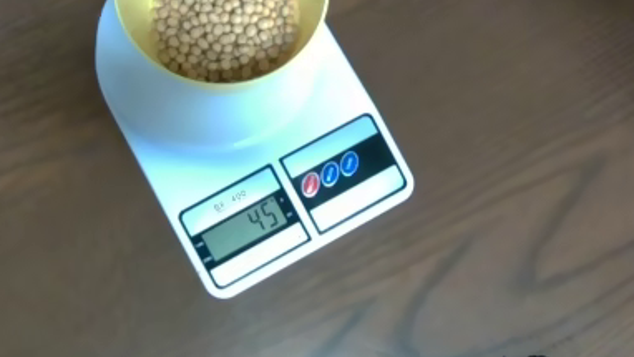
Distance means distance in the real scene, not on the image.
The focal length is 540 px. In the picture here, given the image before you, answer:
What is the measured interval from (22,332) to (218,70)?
207mm

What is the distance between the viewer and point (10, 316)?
323mm

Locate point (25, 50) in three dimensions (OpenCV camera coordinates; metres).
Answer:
(-0.203, -0.089, 0.361)

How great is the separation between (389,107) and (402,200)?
0.069m

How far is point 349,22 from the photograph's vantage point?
394 mm

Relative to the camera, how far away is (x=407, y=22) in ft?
1.312

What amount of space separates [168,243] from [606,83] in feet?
1.077

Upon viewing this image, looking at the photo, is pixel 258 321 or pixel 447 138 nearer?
pixel 258 321

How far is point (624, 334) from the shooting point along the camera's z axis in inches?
14.60

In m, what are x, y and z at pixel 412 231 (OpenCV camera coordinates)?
(0.063, 0.036, 0.367)

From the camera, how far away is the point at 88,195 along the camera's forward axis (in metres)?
0.345

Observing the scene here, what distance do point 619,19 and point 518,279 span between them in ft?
0.686

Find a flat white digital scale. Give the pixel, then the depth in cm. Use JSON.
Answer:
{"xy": [352, 218], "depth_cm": 35.0}

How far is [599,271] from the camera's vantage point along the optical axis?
0.378 m

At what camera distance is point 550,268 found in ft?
1.228

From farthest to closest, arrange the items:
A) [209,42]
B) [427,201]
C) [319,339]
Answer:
[427,201] > [319,339] > [209,42]

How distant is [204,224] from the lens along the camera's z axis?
332 mm

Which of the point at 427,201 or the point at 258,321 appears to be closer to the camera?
the point at 258,321
